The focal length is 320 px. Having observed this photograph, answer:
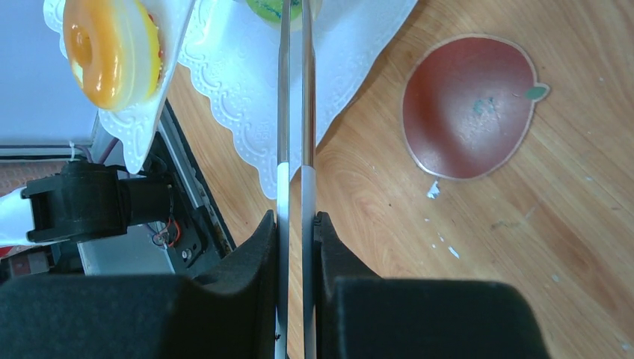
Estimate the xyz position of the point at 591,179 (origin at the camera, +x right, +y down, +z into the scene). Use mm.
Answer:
(141, 1, 162)

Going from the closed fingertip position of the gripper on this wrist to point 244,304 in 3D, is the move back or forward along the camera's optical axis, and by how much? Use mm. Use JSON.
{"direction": "back", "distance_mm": 92}

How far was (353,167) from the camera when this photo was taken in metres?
0.256

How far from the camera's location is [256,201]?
13.35 inches

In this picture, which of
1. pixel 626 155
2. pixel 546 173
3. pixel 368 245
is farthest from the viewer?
pixel 368 245

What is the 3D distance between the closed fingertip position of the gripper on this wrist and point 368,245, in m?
0.119

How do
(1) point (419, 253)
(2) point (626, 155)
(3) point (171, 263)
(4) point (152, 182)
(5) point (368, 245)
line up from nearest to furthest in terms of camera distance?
(2) point (626, 155) < (1) point (419, 253) < (5) point (368, 245) < (4) point (152, 182) < (3) point (171, 263)

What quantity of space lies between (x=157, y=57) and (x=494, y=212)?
21.5cm

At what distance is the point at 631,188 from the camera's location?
0.502 ft

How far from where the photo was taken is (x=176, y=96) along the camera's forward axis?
43.5 centimetres

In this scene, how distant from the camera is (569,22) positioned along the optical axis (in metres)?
0.163

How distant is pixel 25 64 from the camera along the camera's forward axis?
51.1cm

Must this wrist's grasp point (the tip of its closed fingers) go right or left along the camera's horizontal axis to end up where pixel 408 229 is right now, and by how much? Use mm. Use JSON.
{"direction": "right", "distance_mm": 73}

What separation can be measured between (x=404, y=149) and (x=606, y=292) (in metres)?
0.133

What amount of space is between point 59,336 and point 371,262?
238 mm

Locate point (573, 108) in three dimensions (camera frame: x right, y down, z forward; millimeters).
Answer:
(134, -36, 164)

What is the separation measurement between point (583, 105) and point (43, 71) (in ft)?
2.337

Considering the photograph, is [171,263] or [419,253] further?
[171,263]

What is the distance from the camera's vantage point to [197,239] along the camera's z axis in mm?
412

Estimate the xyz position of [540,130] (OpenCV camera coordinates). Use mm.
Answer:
(124, -26, 174)

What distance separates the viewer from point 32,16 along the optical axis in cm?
46.6

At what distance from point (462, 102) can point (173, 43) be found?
172 millimetres

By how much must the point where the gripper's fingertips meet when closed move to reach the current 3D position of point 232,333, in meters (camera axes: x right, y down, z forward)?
(-0.008, 0.007, -0.095)

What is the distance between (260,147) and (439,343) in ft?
0.934

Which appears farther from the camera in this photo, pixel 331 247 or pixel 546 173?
pixel 546 173

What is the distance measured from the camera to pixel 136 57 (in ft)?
0.549

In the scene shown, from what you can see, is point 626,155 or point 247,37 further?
point 247,37
